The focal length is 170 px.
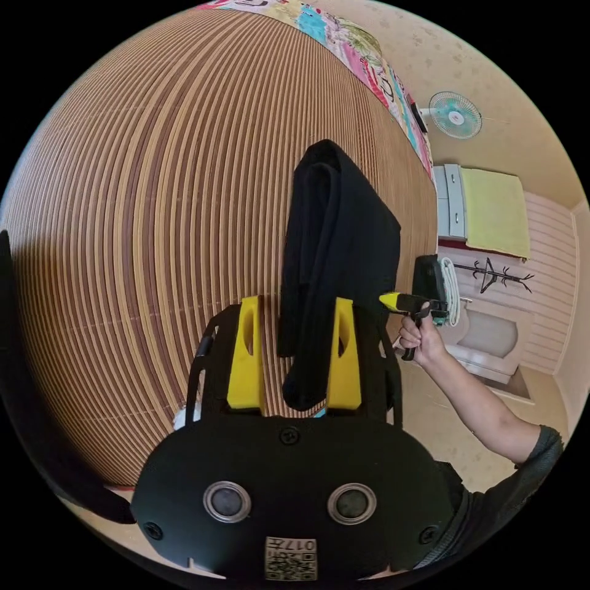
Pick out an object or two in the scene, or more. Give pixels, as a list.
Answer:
- folded black pants (334, 246)
- ribbed bamboo mat (154, 214)

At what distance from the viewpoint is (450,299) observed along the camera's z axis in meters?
0.789
